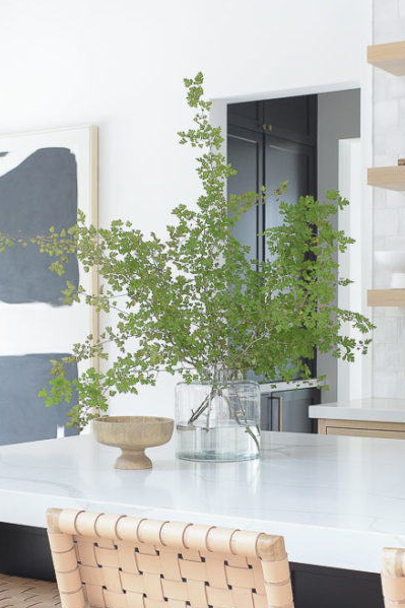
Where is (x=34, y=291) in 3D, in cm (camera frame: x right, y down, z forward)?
(-94, -7, 578)

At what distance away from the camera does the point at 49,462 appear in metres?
2.52

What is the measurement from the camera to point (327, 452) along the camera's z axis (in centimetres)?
265

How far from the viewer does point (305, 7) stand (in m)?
4.93

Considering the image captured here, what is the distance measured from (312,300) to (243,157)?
133 inches

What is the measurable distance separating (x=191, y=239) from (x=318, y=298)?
341 millimetres

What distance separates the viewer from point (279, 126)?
6.22m

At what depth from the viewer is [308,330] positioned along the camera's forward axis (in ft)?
8.36

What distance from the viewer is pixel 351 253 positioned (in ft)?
21.2

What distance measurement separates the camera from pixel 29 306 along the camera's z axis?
19.0ft

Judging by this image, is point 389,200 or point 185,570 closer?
point 185,570

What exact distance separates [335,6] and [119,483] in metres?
3.30

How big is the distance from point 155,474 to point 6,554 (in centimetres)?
49

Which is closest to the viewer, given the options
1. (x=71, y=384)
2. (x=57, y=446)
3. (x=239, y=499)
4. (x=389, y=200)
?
(x=239, y=499)

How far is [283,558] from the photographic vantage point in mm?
1514

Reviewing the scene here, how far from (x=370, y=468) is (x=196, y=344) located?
506mm

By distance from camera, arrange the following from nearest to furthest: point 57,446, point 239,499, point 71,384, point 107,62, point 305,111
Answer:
1. point 239,499
2. point 71,384
3. point 57,446
4. point 107,62
5. point 305,111

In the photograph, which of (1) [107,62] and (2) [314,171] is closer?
(1) [107,62]

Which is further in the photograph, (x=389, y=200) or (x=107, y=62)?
(x=107, y=62)

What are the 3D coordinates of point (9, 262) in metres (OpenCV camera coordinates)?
(-1.10, -0.24, 5.90)

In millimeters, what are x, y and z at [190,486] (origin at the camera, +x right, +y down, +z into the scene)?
(-26, 382, 2127)

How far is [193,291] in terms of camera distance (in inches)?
98.7

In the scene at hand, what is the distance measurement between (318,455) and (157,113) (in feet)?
10.5
